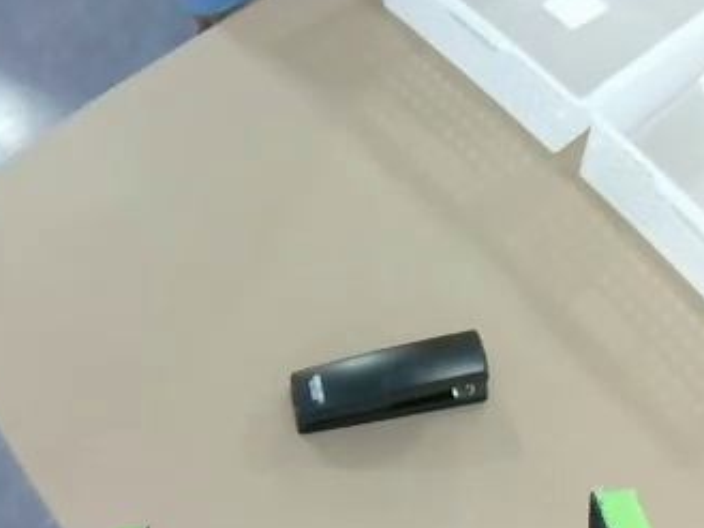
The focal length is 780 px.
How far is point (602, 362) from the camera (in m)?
0.49
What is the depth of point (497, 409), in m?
0.48
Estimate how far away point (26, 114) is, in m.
1.73
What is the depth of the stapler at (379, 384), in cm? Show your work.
Real size ≈ 11.4 cm
Endpoints: (292, 402), (487, 363)
Size in pixels = √((487 - 292)² + (402 - 363)²) = 199 px
Depth = focal length × real size / size in pixels = 780 × 11.4 / 199 = 44.7 cm
